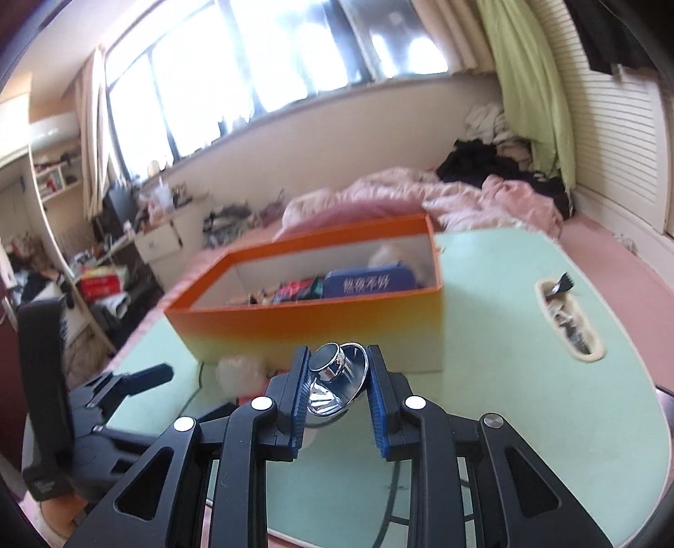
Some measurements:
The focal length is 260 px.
[INFO] lens-to-pixel (447, 349) distance (inches): 6.9
[INFO] the blue packet at (371, 280) observed depth (inches): 6.5
[INFO] the box at (320, 325) camera depth (inches): 6.3
